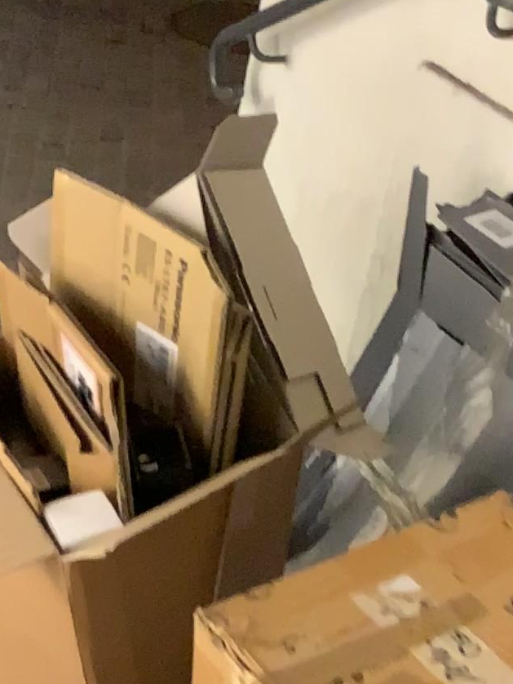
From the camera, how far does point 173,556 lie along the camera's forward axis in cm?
148

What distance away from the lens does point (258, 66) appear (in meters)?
2.58

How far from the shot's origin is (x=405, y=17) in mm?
2208

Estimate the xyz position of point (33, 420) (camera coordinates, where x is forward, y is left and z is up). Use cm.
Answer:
(169, 29, -10)

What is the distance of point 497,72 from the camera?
2.02 meters

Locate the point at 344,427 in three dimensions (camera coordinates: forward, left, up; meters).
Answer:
(1.61, -0.11, -0.11)

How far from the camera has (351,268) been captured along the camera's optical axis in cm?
239

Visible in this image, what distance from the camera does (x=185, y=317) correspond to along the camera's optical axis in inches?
59.6

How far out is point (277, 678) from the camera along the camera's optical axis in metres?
1.16

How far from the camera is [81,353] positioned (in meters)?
1.68

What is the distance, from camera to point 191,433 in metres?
1.49

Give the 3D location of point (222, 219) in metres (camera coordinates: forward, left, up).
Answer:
(1.66, 0.04, 0.15)
